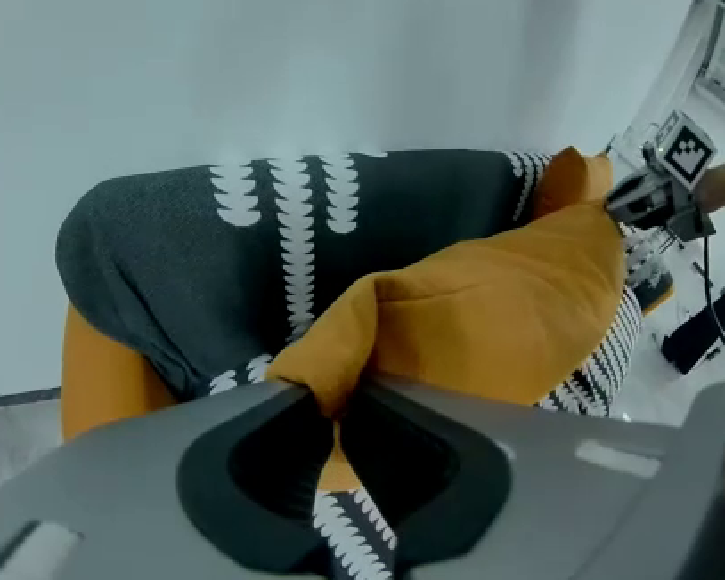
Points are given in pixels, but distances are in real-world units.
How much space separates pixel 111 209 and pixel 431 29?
16.74 inches

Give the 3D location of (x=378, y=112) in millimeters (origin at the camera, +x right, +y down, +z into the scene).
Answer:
(25, -235, 311)

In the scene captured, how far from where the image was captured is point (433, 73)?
0.970ft

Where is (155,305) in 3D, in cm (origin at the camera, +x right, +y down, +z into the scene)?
(-23.3, 2.5, 25.9)

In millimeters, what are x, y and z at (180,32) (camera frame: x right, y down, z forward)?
(-155, -216, 136)

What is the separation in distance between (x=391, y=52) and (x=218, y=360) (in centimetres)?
48.7

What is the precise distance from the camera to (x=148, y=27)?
4.61 inches

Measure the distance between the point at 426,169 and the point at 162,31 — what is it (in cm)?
37.8

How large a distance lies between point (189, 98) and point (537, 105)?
663 mm

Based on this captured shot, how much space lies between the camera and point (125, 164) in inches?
7.86

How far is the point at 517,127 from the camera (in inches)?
19.11

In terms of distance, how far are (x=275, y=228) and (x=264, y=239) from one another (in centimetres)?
1.8

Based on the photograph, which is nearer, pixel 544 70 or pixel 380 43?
pixel 380 43

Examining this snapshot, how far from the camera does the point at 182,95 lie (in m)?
0.18

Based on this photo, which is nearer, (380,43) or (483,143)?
(380,43)

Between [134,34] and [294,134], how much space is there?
0.654ft

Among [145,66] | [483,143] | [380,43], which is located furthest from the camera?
[483,143]

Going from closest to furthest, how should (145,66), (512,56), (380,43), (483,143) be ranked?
(145,66), (380,43), (512,56), (483,143)

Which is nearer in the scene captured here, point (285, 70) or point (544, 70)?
point (285, 70)

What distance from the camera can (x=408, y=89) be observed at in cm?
30.2

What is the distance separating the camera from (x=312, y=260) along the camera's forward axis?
0.35 m

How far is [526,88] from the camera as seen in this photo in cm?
39.6

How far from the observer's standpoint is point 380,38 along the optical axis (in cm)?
22.6
